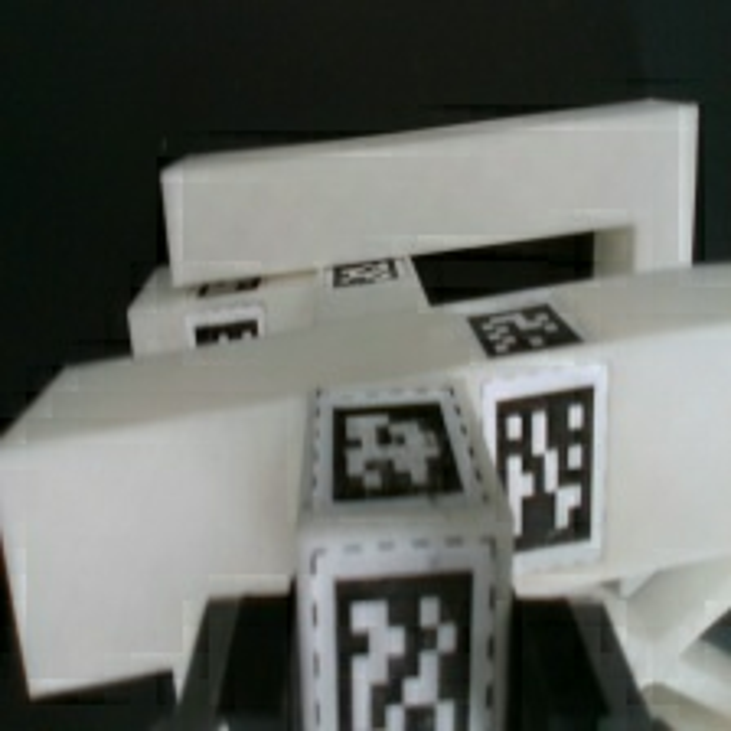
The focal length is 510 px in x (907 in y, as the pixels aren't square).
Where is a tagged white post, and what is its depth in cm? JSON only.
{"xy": [399, 523], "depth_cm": 6.9}
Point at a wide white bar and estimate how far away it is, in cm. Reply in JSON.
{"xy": [181, 442], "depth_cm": 10.9}
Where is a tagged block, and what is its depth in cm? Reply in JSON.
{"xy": [540, 442], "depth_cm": 11.0}
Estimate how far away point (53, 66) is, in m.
0.181
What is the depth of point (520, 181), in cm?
16.5
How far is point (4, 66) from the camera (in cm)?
18.0
